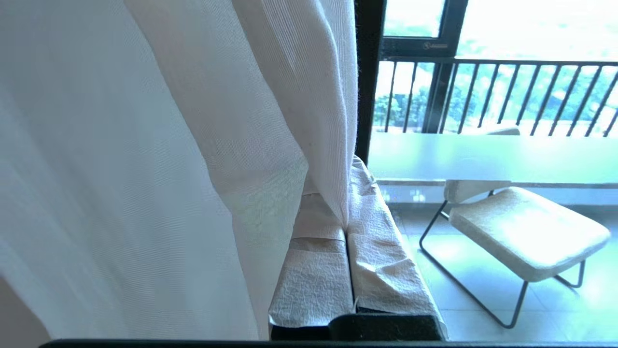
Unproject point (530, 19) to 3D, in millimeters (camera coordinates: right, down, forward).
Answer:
(1281, -974, 1808)

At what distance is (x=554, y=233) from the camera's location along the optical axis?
1.552 metres

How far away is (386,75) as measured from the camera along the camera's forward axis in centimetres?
188.6

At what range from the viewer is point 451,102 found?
1980 mm

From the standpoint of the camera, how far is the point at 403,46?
1830 mm

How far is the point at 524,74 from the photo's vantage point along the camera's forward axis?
193.3cm

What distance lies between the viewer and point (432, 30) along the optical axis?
71.30 inches

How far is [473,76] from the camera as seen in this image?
1.927 meters

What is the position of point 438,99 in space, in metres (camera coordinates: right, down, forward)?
(0.805, -0.545, 1.975)

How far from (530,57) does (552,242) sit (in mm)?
1146

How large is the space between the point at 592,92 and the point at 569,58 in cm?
28.6

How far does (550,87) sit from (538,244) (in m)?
1.109

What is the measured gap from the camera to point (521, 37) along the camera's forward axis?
1853 mm

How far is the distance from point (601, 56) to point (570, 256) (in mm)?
1360

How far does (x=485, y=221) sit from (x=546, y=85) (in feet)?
3.607

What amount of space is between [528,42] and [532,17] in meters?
0.133

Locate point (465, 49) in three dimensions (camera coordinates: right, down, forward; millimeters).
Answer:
(926, -822, 1865)

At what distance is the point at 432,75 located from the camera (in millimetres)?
1917
